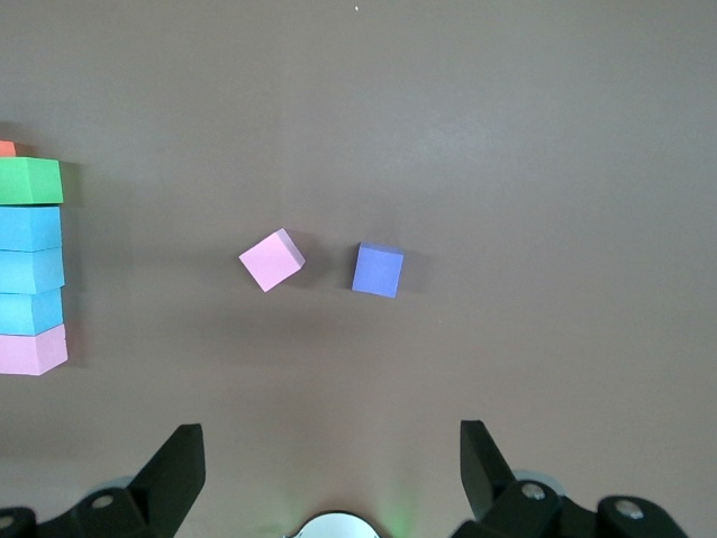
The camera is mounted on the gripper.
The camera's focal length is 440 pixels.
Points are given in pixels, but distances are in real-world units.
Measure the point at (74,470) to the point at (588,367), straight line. 85.1 cm
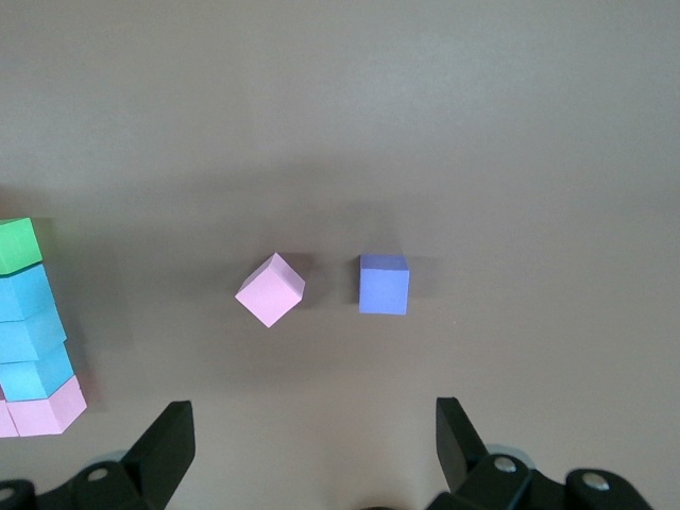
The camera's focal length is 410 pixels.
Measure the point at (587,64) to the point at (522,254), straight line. 24.0 cm
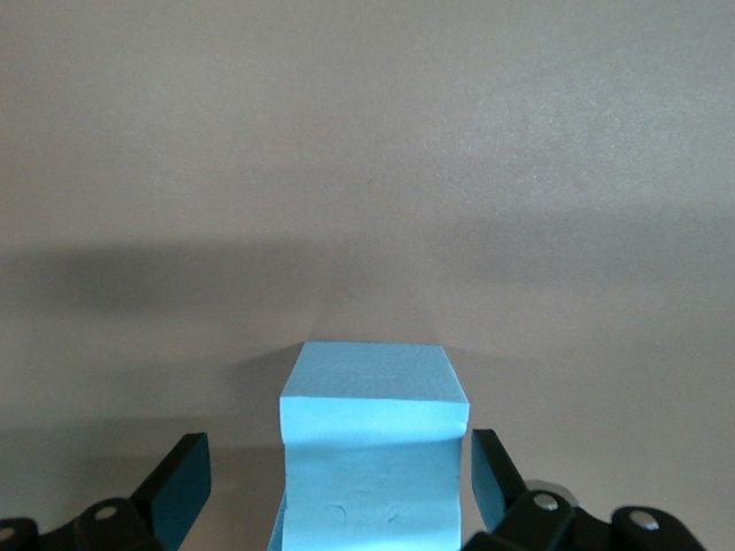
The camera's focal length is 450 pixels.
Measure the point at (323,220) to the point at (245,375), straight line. 7.8 cm
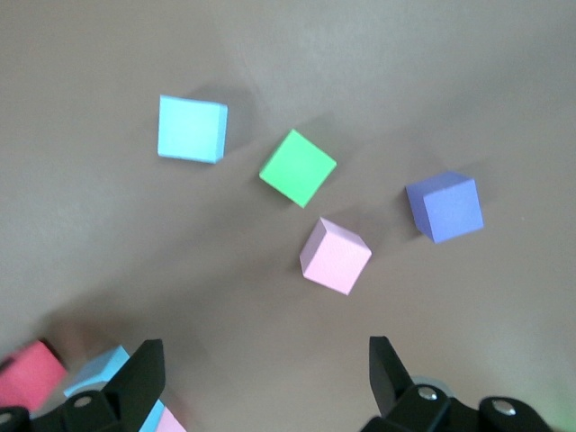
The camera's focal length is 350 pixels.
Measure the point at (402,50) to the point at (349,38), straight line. 6.3 cm
